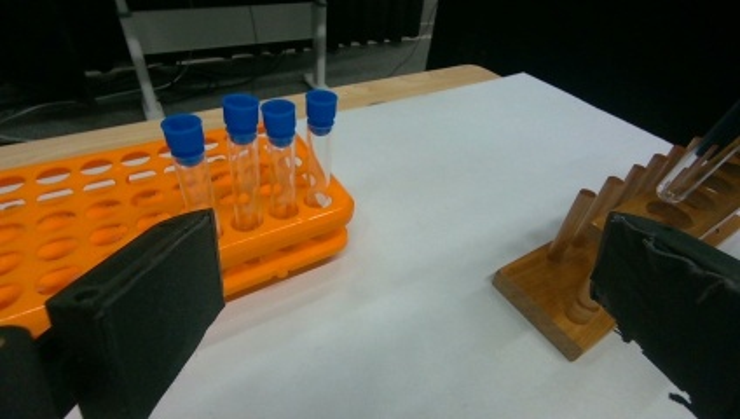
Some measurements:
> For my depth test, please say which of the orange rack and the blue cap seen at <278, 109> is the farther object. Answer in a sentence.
The orange rack is further away.
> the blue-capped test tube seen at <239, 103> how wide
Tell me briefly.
Close to 1.3 centimetres.
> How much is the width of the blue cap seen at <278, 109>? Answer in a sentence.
I'd estimate 1.5 centimetres.
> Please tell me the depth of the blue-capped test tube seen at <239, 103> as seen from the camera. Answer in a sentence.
Its depth is about 17.3 centimetres.
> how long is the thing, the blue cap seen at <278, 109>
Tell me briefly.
Maybe 2.2 centimetres.
